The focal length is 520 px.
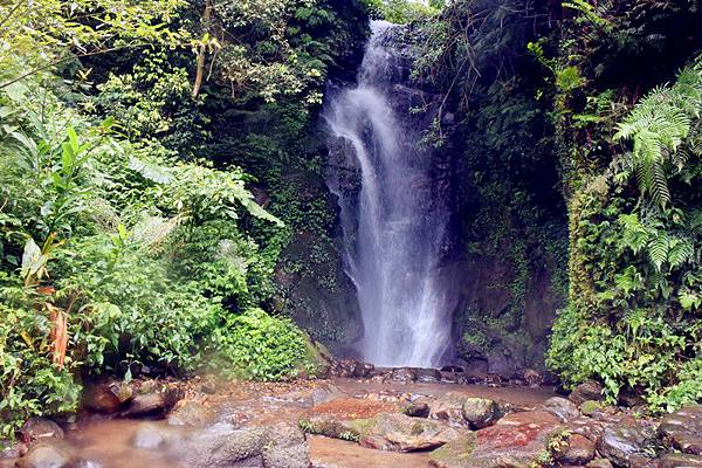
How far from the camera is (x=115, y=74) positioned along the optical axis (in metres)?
11.6

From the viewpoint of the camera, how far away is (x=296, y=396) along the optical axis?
7.62 m

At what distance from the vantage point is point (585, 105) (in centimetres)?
854

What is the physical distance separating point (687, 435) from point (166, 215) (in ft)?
25.2

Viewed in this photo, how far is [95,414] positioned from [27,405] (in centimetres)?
90

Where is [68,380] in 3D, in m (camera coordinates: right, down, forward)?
(-2.93, 1.53, 5.42)

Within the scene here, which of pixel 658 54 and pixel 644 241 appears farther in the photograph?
pixel 658 54

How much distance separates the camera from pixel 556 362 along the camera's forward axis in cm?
851

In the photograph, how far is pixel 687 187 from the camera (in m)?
6.97

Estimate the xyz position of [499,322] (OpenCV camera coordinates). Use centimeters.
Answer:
(363, 217, 1280)

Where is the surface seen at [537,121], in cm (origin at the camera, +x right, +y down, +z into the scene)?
(421, -255, 1179)

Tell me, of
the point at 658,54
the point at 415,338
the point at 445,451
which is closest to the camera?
the point at 445,451

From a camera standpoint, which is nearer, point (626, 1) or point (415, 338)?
point (626, 1)

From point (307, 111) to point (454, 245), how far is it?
214 inches

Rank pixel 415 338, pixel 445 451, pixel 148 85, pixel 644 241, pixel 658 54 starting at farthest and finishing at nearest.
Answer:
pixel 415 338 → pixel 148 85 → pixel 658 54 → pixel 644 241 → pixel 445 451

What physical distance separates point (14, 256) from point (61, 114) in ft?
10.00

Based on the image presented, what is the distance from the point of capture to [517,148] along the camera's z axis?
40.3ft

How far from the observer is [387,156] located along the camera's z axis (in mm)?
15070

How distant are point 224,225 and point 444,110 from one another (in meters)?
8.49

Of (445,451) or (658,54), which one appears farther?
(658,54)

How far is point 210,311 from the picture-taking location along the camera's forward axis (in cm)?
772

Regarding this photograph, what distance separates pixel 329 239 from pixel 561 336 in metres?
6.04

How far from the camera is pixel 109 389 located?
600 cm
